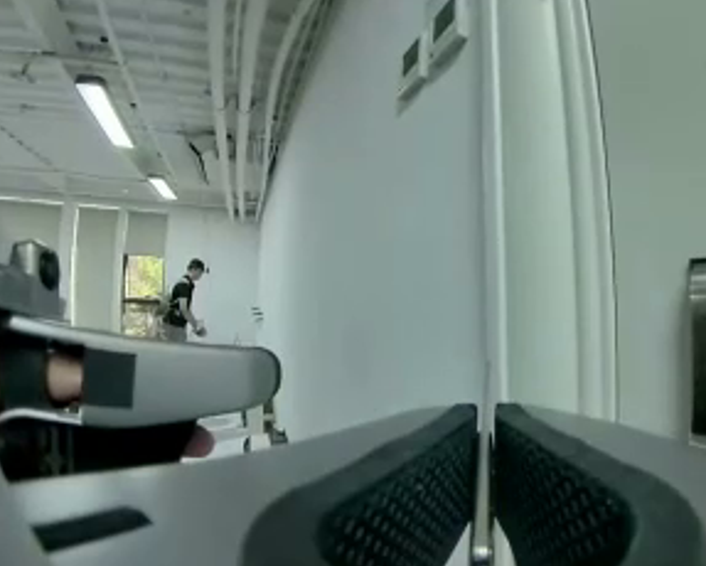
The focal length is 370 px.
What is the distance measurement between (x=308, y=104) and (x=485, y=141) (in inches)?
63.70

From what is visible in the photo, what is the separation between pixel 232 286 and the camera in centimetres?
493.4

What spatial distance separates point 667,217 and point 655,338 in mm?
77

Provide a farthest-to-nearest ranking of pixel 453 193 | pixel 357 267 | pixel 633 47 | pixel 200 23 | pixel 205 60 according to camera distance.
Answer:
pixel 205 60, pixel 200 23, pixel 357 267, pixel 453 193, pixel 633 47

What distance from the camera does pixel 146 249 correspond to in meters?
5.184

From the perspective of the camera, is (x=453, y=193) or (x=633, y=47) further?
(x=453, y=193)

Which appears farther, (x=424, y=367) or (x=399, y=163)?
(x=399, y=163)

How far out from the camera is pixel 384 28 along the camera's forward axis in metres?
0.717

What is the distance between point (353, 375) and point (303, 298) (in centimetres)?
71.1

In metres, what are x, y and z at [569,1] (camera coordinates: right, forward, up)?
(0.166, 0.221, 0.241)

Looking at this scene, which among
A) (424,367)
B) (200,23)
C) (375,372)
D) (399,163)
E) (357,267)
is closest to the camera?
(424,367)

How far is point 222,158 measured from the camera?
319.6 cm

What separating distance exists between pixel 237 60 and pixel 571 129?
205.2cm

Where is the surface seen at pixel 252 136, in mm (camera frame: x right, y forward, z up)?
(-826, 2877, 1097)

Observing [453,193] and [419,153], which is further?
[419,153]

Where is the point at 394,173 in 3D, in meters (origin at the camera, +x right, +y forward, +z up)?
(0.063, 0.601, 0.180)

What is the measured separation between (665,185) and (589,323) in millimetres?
110

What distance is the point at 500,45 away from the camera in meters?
0.285

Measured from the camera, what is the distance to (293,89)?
2.209m

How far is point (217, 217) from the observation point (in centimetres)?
509.9

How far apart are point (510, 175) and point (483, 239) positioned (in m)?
0.086

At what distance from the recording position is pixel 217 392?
149mm

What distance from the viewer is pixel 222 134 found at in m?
2.704
